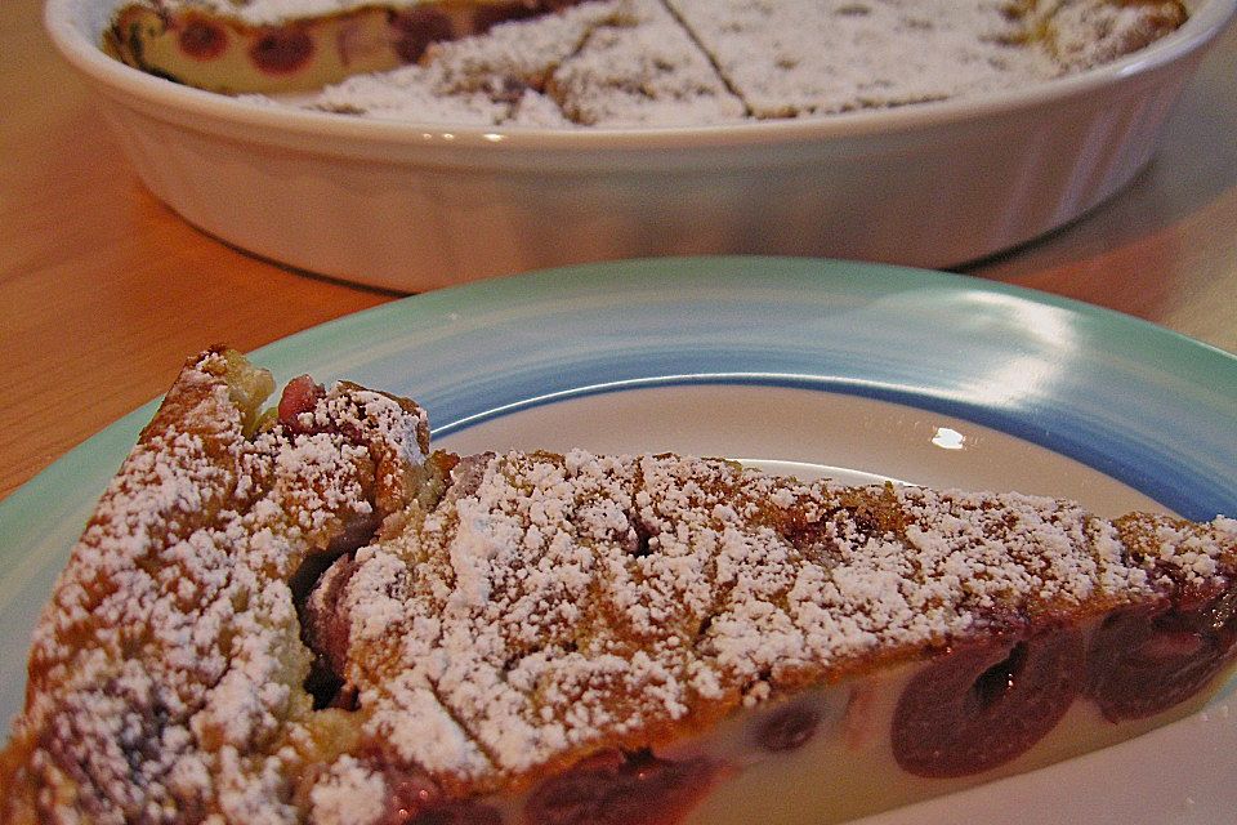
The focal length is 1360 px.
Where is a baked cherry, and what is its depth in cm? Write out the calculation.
Position in the image: (986, 703)
Endpoints: (893, 752), (1084, 651)
Apparent span = sqrt((1084 - 893)^2 + (752 - 651)^2) = 216 px
Physical span ≈ 2.0 cm
Depth = focal length * physical span / apparent span = 1360 * 2.0 / 216 = 12.6 cm
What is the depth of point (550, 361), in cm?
16.4
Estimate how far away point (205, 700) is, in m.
0.11
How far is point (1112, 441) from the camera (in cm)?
14.9
